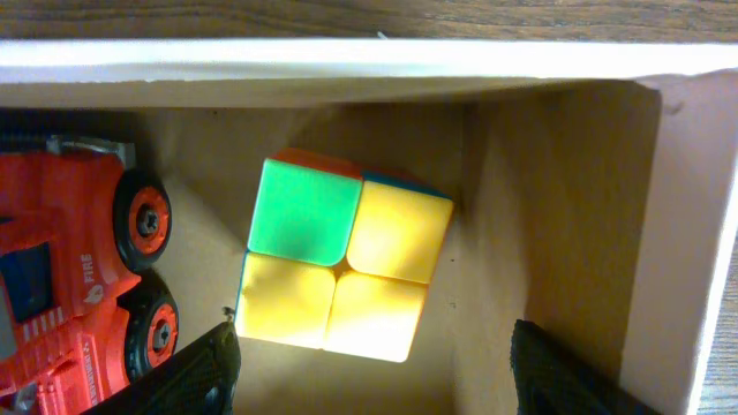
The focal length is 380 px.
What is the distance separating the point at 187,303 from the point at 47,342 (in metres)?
0.06

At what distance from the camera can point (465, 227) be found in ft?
0.47

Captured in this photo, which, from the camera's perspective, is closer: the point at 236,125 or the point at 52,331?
the point at 52,331

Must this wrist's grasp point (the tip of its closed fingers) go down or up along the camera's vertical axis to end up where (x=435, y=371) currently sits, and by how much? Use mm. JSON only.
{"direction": "down", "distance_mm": 40}

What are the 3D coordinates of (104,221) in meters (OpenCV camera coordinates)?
(-0.076, 0.005, 0.108)

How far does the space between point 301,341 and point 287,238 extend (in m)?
0.03

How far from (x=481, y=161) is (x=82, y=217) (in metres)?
0.12

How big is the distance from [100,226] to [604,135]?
12.6 cm

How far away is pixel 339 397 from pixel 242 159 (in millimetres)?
112

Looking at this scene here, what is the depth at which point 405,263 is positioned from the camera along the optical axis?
0.10m

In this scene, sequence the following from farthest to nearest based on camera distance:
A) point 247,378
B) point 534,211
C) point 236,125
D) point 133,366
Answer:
point 247,378 → point 236,125 → point 133,366 → point 534,211

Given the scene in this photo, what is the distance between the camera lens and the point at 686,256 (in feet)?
0.16

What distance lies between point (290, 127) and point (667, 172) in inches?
4.57

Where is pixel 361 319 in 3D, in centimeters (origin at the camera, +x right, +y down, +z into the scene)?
(-0.1, 3.1, 10.3)

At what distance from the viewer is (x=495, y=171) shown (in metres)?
0.11

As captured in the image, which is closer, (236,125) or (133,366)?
(133,366)

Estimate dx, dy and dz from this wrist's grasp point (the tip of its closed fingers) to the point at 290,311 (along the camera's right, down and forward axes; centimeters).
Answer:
(-2.0, -0.6, 0.6)

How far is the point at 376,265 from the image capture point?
10.0cm

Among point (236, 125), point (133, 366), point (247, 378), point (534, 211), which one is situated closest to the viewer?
point (534, 211)

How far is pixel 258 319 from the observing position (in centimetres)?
10.1

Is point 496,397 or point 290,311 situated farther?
point 496,397

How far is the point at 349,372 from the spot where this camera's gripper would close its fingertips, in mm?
80

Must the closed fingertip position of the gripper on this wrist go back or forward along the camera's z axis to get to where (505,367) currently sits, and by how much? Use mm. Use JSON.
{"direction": "forward", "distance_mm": 18}

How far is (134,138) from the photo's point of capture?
5.36 inches

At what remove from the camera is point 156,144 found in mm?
137

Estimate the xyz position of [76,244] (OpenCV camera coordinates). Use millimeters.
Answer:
(-78, 10, 100)

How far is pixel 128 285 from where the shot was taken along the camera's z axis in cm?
11.6
